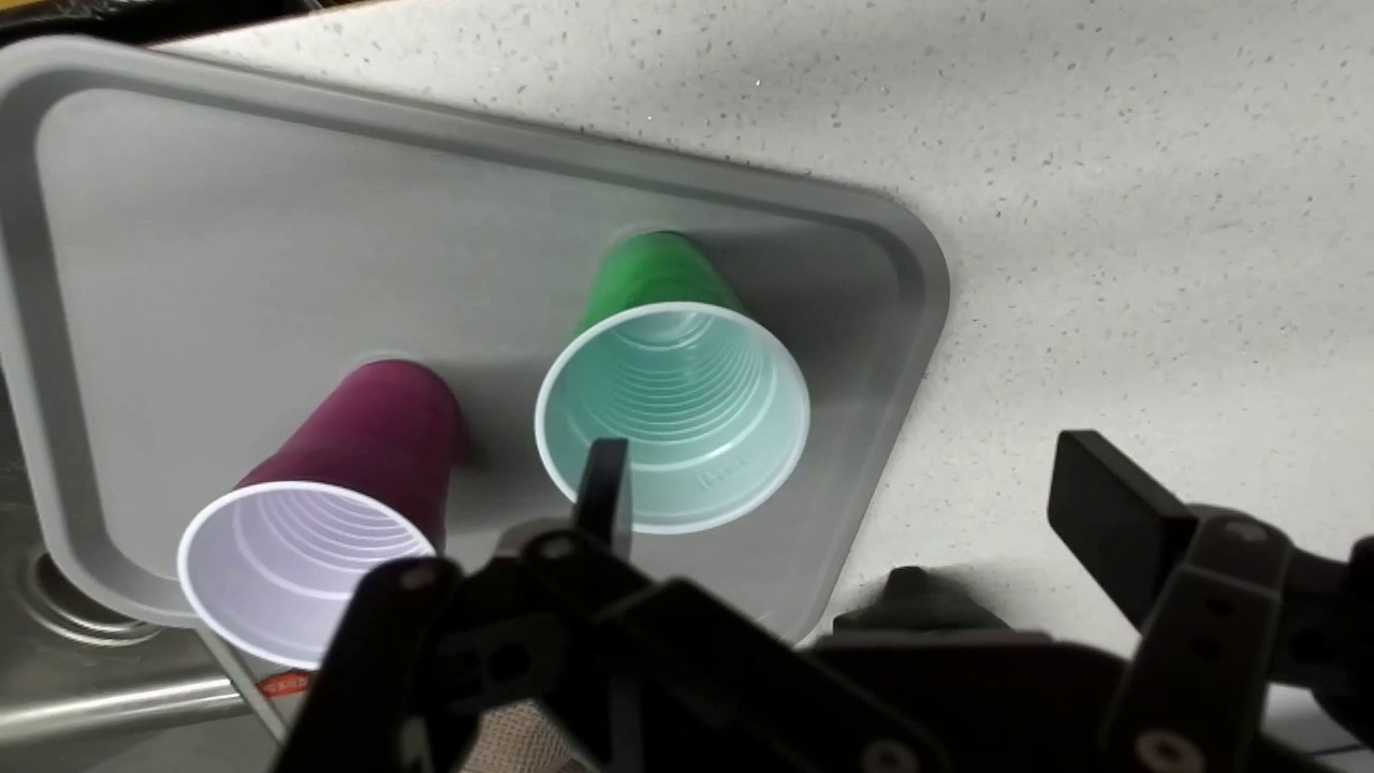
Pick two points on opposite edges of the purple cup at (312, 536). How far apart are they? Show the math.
Real size ≈ 13.5 cm
Opposite edges: (215, 631), (455, 399)
Size in pixels = √((455 − 215)² + (631 − 399)²) = 334 px
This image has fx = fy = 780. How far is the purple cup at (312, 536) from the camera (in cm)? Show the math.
Depth = focal length × real size ÷ size in pixels = 780 × 13.5 ÷ 334 = 31.5 cm
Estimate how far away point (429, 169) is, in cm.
33.2
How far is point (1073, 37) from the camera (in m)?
0.33
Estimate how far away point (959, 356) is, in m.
0.40
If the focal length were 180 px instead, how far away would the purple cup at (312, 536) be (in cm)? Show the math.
Depth = focal length × real size ÷ size in pixels = 180 × 13.5 ÷ 334 = 7.3 cm
